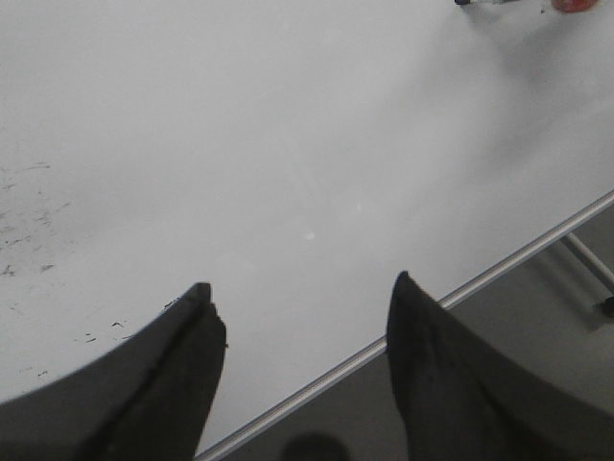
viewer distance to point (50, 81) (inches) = 10
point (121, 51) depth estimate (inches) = 10
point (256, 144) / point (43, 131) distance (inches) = 5
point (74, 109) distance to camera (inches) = 10
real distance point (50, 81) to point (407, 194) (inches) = 10
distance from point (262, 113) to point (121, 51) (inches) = 4
